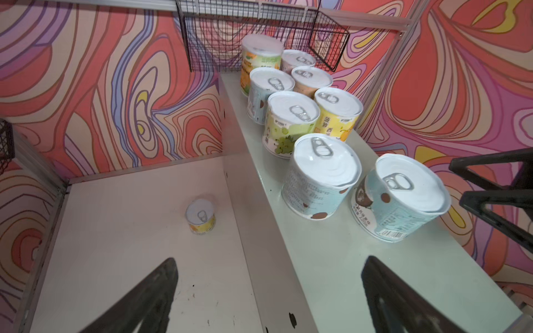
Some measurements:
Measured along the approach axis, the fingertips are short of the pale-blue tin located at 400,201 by 8.3 centimetres.
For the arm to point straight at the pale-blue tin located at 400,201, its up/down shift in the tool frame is 2.5 centimetres down.
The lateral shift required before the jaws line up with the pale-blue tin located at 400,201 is 13.0 centimetres right.
